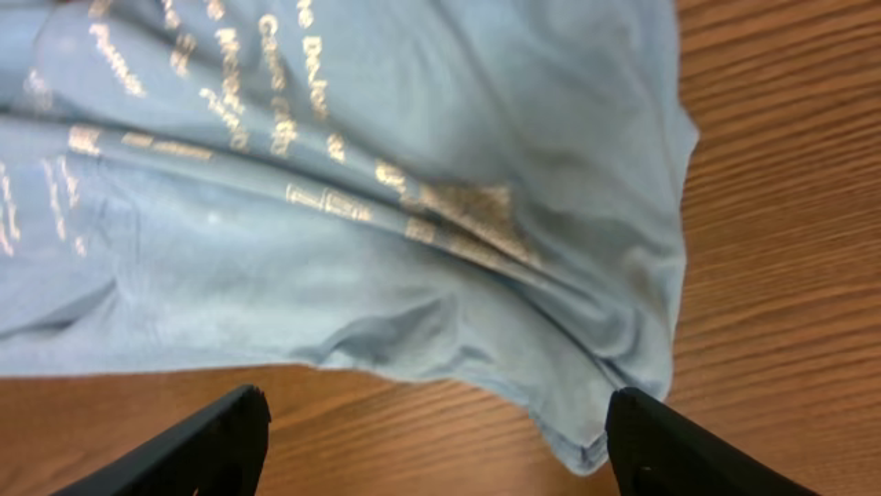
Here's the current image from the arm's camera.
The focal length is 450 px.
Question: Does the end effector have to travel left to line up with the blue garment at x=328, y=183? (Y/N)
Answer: Y

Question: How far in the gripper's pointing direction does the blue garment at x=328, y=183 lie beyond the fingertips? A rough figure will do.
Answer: 0.15m

